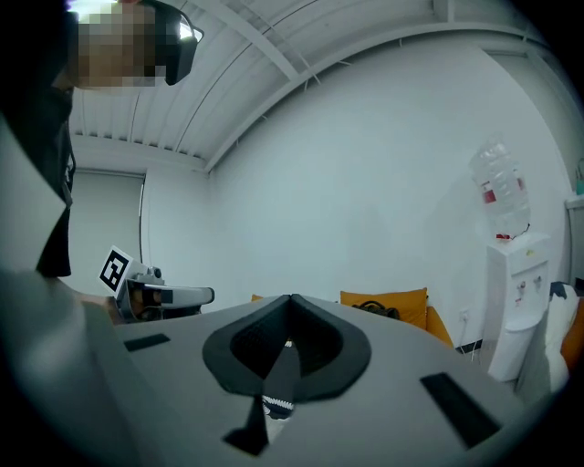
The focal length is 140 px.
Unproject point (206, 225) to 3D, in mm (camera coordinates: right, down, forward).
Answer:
(-1147, -69, 1649)

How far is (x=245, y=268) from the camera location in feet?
4.576

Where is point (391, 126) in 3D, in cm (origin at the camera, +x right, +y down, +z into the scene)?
(64.5, -68.7, 65.8)

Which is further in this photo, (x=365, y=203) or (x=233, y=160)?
(x=233, y=160)

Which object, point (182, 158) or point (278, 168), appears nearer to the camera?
point (278, 168)

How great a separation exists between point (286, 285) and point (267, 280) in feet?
0.704

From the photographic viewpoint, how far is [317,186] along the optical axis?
3.179 ft

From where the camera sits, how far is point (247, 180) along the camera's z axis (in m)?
1.357

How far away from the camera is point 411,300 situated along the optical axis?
53.7 cm

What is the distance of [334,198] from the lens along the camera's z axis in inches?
35.63

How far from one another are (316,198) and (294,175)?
279 millimetres

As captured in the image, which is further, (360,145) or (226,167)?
(226,167)

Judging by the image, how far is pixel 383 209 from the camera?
73.8 cm

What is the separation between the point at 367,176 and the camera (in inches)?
30.84

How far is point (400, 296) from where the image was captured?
594mm

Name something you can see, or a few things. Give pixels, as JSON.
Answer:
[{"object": "white water dispenser", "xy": [516, 300]}]

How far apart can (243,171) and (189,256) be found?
3.897 feet

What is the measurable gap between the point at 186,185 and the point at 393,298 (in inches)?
93.01
